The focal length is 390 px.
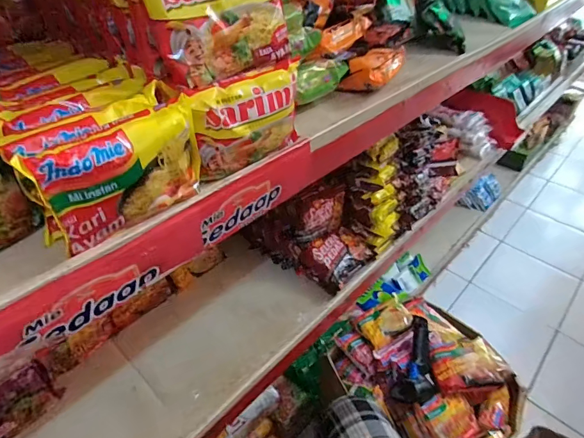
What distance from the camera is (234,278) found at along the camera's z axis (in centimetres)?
85.9

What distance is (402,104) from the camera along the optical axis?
0.580 meters

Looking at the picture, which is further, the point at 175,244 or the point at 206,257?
the point at 206,257

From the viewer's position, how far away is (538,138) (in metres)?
1.957

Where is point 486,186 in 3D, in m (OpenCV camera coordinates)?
(0.880, -0.146, 1.745)

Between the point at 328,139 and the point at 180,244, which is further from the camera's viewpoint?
the point at 328,139

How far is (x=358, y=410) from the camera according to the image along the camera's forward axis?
573mm

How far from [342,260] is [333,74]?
1.291ft

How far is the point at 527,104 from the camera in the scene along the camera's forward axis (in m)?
1.434

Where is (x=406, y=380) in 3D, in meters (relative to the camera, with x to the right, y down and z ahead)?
(0.222, 0.313, 0.751)

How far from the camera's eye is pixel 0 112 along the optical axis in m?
0.298

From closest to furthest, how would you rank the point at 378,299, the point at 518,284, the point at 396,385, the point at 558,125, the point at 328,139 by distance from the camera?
the point at 328,139 → the point at 396,385 → the point at 378,299 → the point at 518,284 → the point at 558,125

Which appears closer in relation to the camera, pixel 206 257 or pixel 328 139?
pixel 328 139

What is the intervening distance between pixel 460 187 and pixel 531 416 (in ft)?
2.290

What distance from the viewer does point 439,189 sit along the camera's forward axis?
101.2cm

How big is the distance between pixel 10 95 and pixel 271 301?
573 mm

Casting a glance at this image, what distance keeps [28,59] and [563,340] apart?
1.593 m

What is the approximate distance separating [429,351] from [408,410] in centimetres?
12.2

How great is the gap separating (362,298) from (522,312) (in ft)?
2.047

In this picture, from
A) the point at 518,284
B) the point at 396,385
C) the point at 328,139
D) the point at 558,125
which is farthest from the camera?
the point at 558,125

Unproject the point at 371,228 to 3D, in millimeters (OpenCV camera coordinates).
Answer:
(170, 21, 825)

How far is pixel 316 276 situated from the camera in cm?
80.7

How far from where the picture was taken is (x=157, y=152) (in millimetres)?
299
